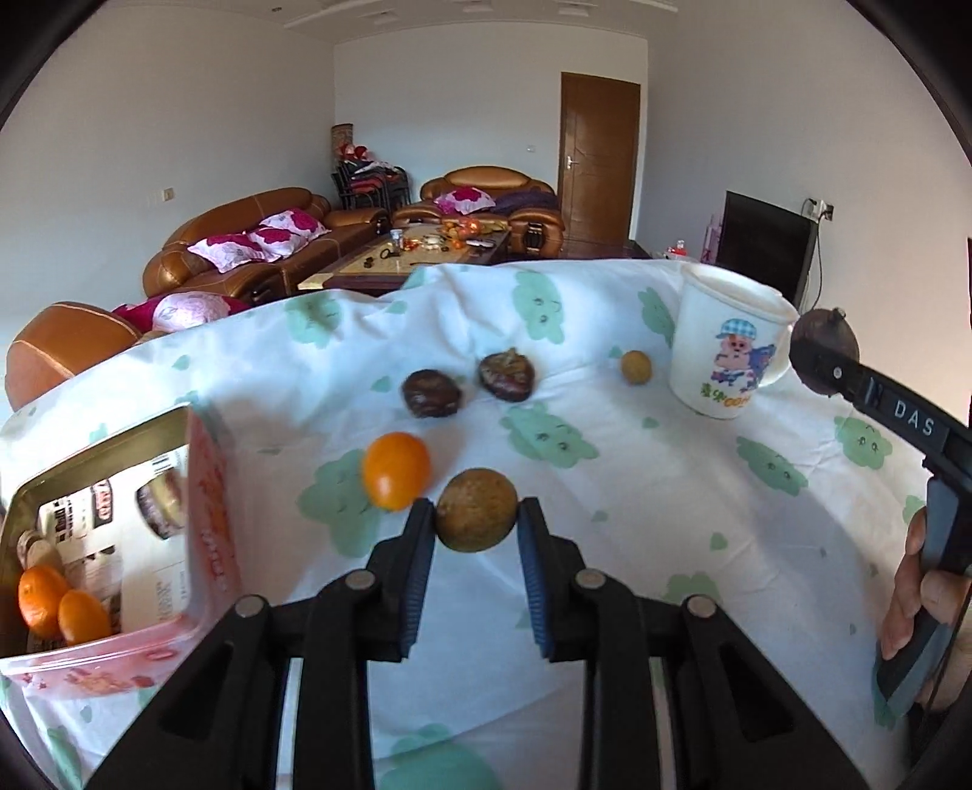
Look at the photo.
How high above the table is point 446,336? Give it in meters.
0.034m
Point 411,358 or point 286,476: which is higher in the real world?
point 411,358
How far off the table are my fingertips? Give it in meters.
0.051m
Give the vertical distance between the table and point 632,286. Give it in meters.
0.050m
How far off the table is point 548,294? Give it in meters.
0.050m
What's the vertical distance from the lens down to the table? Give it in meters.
0.162m
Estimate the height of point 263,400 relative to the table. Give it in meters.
0.021m
